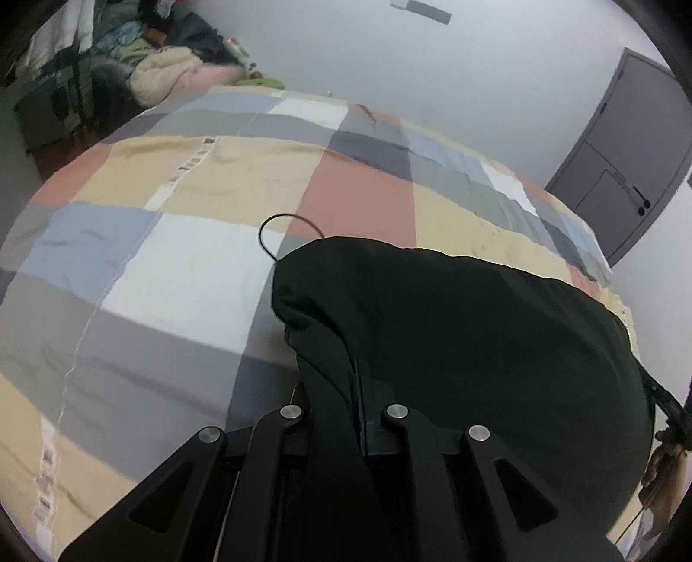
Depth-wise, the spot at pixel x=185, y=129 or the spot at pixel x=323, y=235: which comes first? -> spot at pixel x=323, y=235
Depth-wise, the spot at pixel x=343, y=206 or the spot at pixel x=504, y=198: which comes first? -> spot at pixel x=343, y=206
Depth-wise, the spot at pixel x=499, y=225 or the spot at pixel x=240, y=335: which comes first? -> spot at pixel x=240, y=335
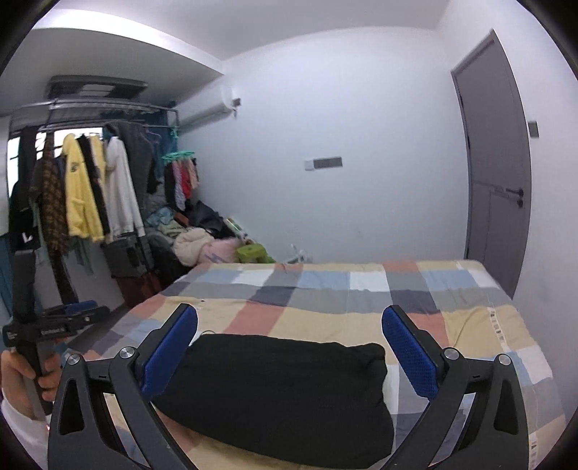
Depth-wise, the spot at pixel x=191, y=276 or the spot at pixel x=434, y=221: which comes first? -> spot at pixel x=191, y=276
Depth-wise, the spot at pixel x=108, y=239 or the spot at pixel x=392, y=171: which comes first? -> spot at pixel x=108, y=239
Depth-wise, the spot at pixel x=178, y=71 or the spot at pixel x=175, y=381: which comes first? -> spot at pixel x=175, y=381
